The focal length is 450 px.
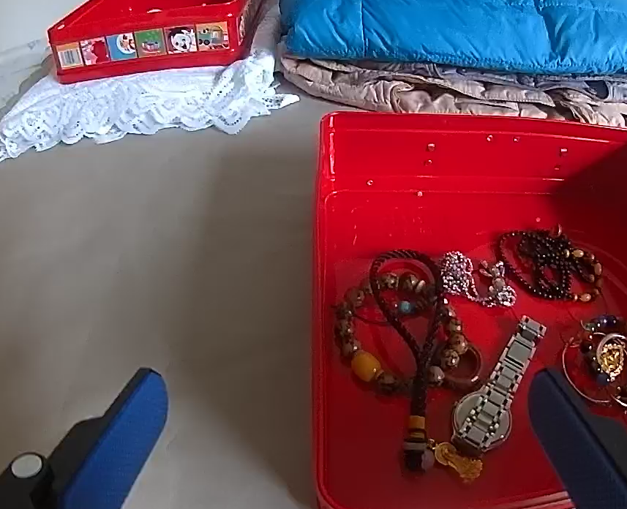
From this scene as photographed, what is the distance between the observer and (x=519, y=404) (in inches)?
8.33

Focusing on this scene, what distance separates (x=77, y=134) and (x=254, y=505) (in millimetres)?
367

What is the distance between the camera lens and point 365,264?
0.914 feet

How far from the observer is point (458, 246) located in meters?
0.287

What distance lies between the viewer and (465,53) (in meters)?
0.356

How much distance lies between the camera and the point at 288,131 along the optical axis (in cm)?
37.8

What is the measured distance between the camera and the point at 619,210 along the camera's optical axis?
0.297 m

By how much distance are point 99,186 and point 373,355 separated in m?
0.262

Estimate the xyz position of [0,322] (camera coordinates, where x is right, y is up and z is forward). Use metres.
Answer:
(-0.220, -0.047, 0.257)

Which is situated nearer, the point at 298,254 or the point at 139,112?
the point at 298,254

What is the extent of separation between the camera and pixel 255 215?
0.310 m

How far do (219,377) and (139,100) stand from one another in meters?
0.281

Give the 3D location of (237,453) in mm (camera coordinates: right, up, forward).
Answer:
(-39, -97, 204)

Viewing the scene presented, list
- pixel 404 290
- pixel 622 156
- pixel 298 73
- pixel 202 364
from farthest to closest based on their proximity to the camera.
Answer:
pixel 298 73 → pixel 622 156 → pixel 404 290 → pixel 202 364

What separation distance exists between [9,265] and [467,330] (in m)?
0.329

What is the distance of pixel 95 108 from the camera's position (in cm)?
38.8

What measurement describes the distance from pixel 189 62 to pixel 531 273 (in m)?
0.383

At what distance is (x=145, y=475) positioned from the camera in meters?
0.195

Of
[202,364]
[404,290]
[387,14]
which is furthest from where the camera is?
[387,14]

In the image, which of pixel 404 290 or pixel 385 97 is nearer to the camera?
pixel 404 290

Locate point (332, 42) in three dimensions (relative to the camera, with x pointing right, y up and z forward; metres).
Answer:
(0.015, 0.189, 0.370)

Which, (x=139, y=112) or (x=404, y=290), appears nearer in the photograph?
(x=404, y=290)

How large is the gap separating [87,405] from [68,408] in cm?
1.3
